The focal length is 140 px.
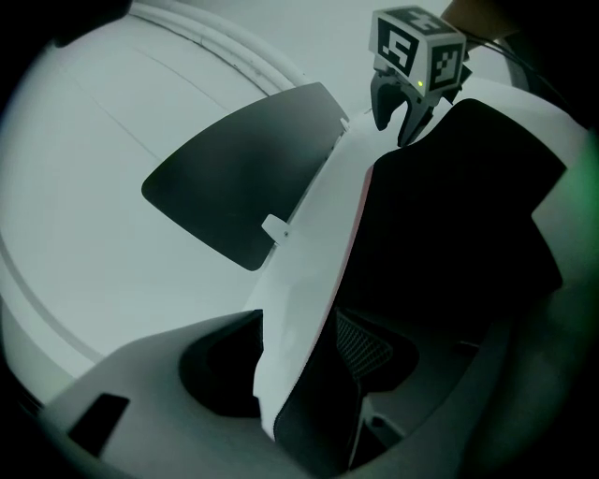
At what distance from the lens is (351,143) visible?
37.3cm

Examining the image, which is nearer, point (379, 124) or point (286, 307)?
point (286, 307)

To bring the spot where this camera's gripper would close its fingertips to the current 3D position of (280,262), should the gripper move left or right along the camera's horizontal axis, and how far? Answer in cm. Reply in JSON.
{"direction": "left", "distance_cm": 4.3}

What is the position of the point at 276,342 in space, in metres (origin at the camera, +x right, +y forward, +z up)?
(-0.028, 0.146, -0.124)

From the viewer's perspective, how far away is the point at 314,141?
0.37 metres

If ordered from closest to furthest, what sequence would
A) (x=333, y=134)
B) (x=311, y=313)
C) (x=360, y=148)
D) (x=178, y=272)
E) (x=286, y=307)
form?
(x=311, y=313) → (x=286, y=307) → (x=178, y=272) → (x=360, y=148) → (x=333, y=134)

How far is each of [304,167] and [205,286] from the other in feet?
1.21

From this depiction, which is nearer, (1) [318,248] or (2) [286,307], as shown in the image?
(2) [286,307]

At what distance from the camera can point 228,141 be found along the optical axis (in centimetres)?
21.3

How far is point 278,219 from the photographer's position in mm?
271

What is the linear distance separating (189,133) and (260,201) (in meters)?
0.23

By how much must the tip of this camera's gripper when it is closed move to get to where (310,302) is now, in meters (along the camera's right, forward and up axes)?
(0.004, 0.042, -0.018)

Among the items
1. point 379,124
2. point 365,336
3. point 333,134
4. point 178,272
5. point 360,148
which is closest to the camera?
point 365,336

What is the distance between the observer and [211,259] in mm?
276

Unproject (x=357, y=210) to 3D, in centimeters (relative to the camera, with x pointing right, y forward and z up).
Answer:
(7.6, 17.9, 3.9)

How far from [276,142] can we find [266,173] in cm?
9.2

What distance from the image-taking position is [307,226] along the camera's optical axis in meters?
0.26

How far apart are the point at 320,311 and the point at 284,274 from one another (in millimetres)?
98

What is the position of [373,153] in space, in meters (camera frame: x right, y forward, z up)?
(0.154, 0.249, 0.181)

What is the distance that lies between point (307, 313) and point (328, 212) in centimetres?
16.2

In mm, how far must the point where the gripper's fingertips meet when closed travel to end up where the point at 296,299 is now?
64

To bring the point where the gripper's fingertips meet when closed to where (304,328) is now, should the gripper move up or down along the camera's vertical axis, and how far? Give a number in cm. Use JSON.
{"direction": "down", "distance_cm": 4.0}

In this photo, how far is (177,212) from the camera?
16.4 centimetres

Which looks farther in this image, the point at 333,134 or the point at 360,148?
the point at 333,134

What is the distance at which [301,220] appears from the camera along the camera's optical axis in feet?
0.94

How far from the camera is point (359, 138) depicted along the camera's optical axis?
0.35 metres

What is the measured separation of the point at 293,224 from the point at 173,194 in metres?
0.23
